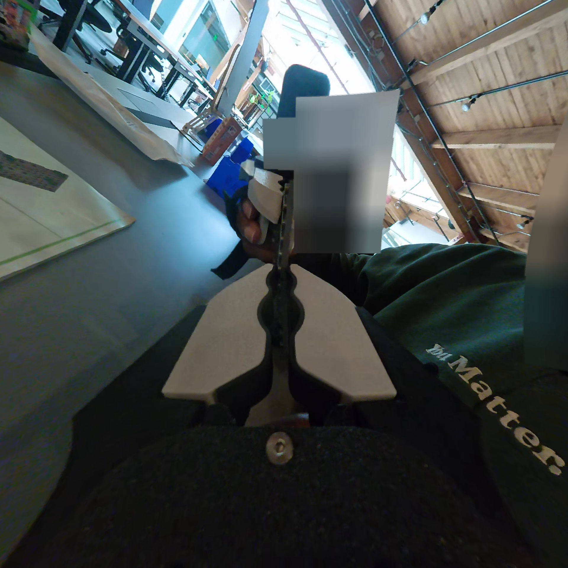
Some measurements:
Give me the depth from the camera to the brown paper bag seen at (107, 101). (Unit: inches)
It's about 15.5 in away.

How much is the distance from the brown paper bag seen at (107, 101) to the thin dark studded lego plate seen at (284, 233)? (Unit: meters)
Looks like 0.475 m.

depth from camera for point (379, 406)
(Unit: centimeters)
Close to 6.1 cm.

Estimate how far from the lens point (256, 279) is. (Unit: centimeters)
Its depth is about 11.1 cm.

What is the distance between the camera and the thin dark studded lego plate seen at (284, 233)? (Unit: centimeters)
Its depth is about 13.5 cm.

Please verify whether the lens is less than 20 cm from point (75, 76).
No

